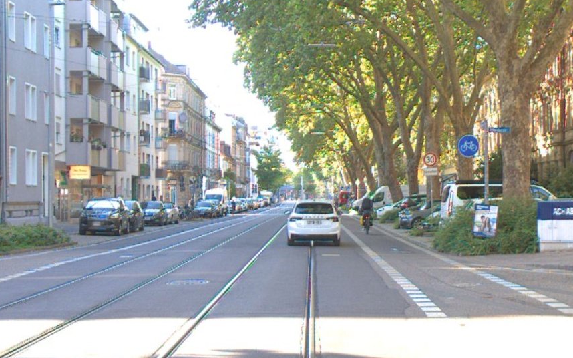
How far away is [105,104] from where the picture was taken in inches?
2845

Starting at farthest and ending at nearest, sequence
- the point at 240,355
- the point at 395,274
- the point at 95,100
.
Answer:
the point at 95,100 → the point at 395,274 → the point at 240,355

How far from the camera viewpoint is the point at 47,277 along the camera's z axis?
2166 centimetres

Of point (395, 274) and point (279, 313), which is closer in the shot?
point (279, 313)

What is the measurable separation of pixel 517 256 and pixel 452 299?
1288cm

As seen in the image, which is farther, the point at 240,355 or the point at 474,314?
the point at 474,314

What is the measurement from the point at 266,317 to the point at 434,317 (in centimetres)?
217

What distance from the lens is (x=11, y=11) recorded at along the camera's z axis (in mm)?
55113

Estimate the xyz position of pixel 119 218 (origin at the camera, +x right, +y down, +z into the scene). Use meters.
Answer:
(-7.62, 1.71, 49.36)

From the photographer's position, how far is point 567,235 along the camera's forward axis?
29361 mm

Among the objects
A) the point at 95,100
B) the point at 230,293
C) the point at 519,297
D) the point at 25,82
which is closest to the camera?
the point at 519,297

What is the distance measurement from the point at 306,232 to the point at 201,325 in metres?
20.3

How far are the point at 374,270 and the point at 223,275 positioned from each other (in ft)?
11.0

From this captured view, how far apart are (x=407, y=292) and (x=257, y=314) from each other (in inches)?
156

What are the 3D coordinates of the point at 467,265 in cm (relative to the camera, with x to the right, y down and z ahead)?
(418, 191, 2474)

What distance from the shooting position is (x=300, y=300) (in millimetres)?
16060

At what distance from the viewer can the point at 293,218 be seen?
1329 inches

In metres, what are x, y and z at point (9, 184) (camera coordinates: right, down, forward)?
(-13.60, 0.25, 53.35)

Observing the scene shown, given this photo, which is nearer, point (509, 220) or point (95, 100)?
point (509, 220)

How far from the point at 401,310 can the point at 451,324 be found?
5.37 ft

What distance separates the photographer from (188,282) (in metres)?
19.7

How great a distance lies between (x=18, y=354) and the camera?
10.9 m

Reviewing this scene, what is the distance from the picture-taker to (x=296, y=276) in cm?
2098
